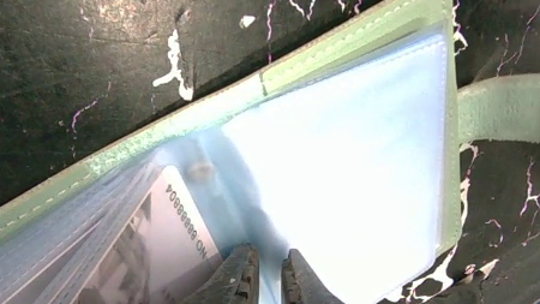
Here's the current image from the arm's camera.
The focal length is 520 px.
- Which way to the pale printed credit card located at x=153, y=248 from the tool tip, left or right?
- It's left for the pale printed credit card located at x=153, y=248.
